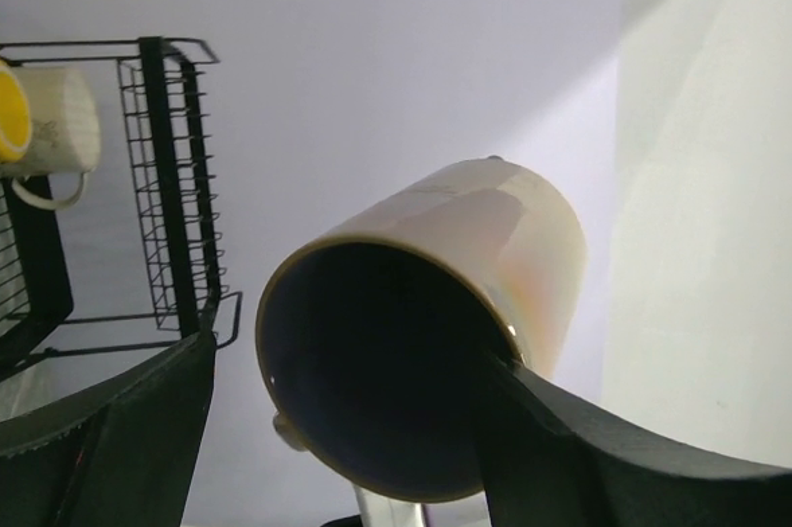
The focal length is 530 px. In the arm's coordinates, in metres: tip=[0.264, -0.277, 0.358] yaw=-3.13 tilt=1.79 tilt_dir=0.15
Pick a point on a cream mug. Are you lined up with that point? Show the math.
Cream mug: at (461, 266)
Where the gripper would land if it went straight down: (338, 346)
Error right in the image ~ 0.003 m
Error up in the image ~ -0.027 m, after correcting for the viewing angle (in raw pixels, the point is above the landing spot)
Image right, in the arm's axes = (cos(yaw), sin(yaw)) = (cos(-3.13), sin(-3.13)) = (-1.000, -0.012)
Image up, in the arm's axes = (-sin(yaw), cos(yaw)) = (0.012, -1.000)
Move = error right * image right + error up * image up = 0.003 * (-1.000, -0.012) + (-0.027) * (0.012, -1.000) = (-0.003, 0.027) m
New position = tip + move = (0.264, -0.277) + (-0.003, 0.027) = (0.261, -0.250) m
Distance to move = sqrt((-0.003)**2 + 0.027**2) = 0.027 m
Lined up (within 0.02 m)? 0.027 >= 0.02, so no
